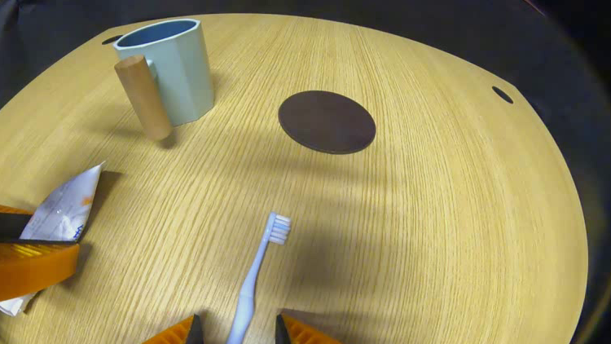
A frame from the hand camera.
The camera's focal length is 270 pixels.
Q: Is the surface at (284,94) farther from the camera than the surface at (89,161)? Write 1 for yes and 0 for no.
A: 1
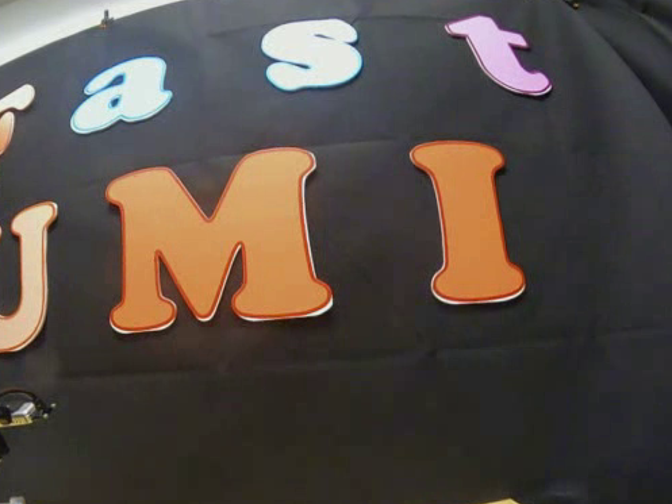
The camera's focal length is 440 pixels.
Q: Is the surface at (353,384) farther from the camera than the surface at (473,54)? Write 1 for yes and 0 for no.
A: 0
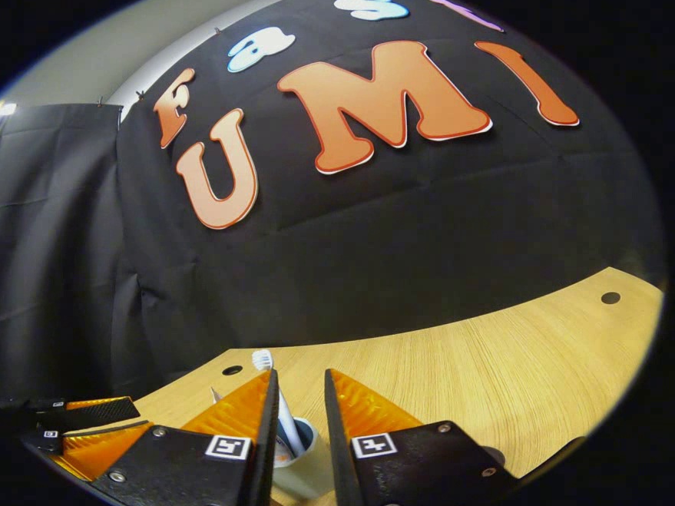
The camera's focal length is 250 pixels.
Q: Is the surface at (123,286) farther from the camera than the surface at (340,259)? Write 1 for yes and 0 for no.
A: 1
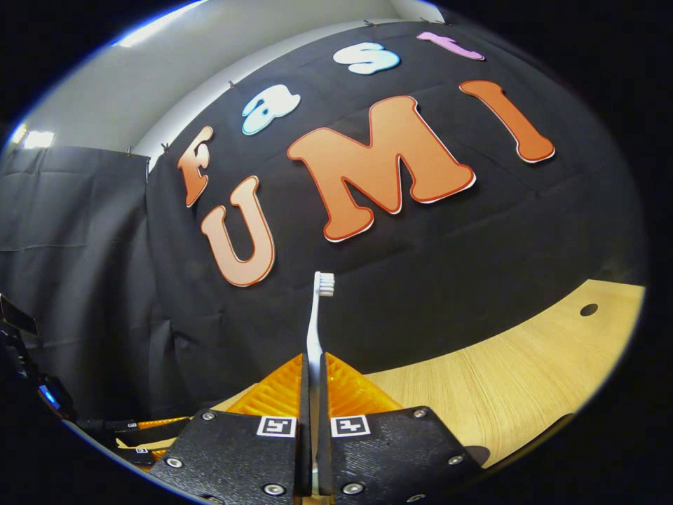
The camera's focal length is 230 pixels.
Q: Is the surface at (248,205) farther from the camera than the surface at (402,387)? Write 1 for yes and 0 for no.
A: 1
